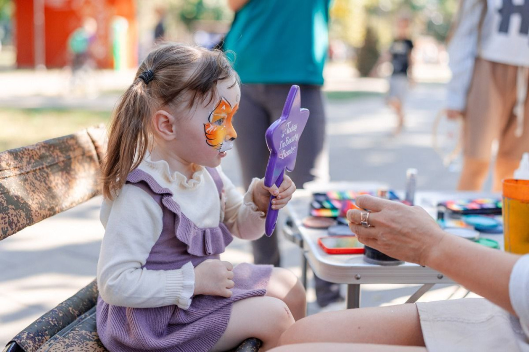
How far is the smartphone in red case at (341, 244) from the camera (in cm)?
177.1
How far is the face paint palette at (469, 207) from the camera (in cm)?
222.5
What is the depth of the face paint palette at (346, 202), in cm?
221.5
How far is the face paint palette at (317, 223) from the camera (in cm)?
204.1
